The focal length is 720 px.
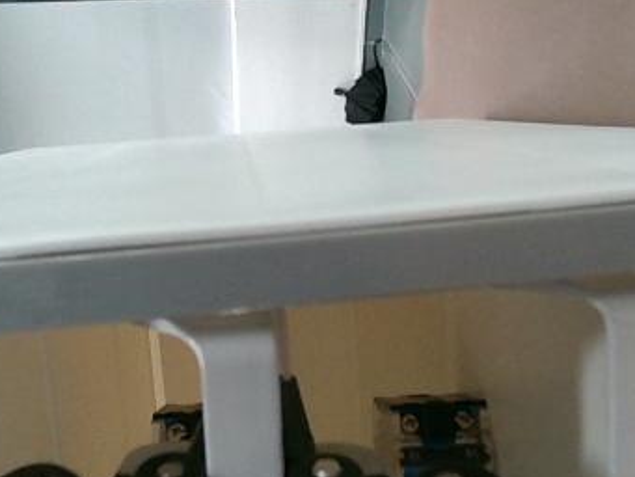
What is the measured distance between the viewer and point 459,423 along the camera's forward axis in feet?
0.733

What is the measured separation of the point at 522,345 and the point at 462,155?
5.4 centimetres

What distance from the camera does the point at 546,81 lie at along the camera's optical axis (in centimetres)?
35.7

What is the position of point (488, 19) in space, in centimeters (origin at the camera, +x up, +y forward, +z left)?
(13.2, 42.6, -10.3)

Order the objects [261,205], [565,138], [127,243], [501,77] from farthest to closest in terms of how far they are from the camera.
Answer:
[501,77] > [565,138] > [261,205] > [127,243]

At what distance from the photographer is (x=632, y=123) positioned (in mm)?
285

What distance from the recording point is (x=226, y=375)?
0.115 meters

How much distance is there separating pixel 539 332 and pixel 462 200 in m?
0.065

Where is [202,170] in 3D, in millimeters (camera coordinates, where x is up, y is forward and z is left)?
(21, 221, 36)

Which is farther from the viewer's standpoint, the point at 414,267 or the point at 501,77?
the point at 501,77

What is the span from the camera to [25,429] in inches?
7.27

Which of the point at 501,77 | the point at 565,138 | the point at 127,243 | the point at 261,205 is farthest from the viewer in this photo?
the point at 501,77

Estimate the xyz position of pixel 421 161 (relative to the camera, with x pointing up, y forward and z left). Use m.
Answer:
(0.021, 0.197, -0.028)

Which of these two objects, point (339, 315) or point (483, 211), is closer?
point (483, 211)

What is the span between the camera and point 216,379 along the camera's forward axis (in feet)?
0.378

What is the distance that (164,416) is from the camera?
0.228 meters

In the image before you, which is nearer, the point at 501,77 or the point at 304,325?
the point at 304,325

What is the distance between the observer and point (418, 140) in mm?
283

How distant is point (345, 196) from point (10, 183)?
0.137 metres

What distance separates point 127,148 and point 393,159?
19.9 centimetres

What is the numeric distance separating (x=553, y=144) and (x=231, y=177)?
10.0cm

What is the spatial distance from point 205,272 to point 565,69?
279 mm

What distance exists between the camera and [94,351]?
0.785 feet
